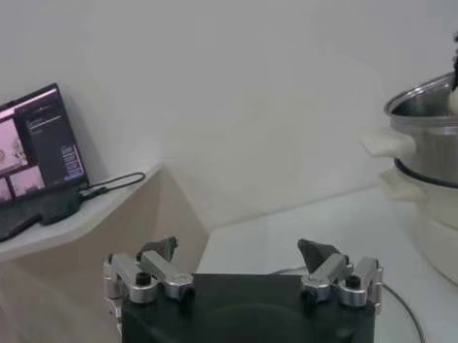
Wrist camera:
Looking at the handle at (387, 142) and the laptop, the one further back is the laptop.
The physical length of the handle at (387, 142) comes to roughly 0.063 m.
